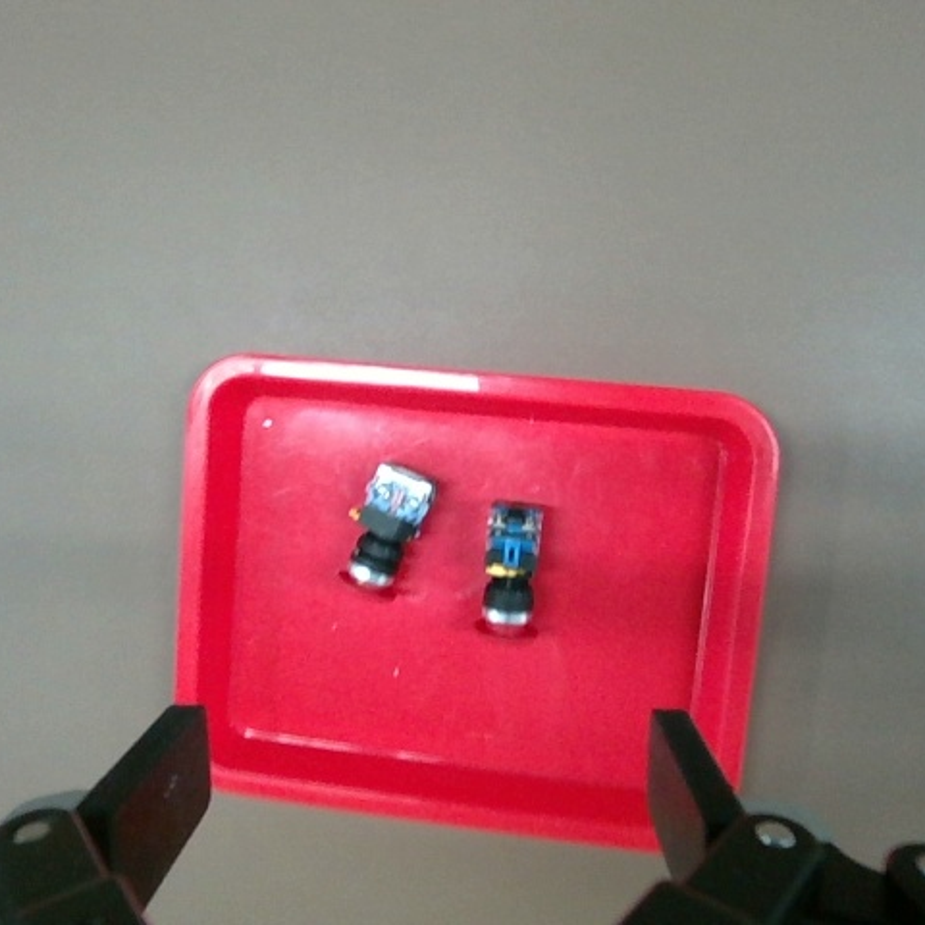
Does aligning the hand with the red tray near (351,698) involve moving right? Return a boolean. -> false
find the forward offset of the red tray from the fingertips along the gripper's axis
[cm] Use a full sentence. -> In the pointing direction, the distance still to close between the jaws and the red tray is 29.2 cm.
